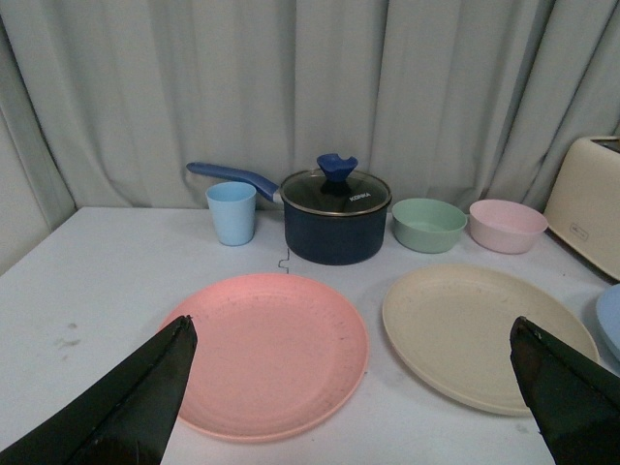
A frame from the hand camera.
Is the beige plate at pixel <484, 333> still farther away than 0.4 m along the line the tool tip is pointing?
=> no
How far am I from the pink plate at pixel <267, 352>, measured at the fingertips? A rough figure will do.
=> 0.34 m
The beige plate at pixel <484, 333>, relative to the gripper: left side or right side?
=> right
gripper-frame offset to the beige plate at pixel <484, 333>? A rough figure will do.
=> right 0.20 m, down 0.25 m, forward 0.26 m
